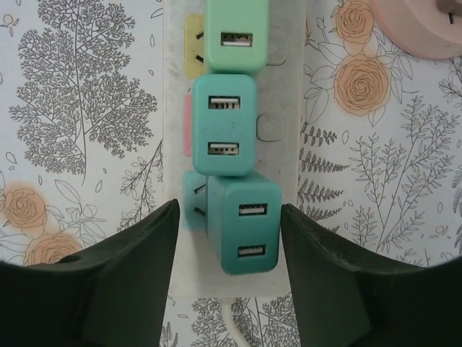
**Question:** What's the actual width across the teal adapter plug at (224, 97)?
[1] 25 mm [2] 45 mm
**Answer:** [1] 25 mm

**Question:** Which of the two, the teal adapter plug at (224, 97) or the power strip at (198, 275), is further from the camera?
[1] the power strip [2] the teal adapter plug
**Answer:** [1] the power strip

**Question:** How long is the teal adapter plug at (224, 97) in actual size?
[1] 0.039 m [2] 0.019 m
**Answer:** [1] 0.039 m

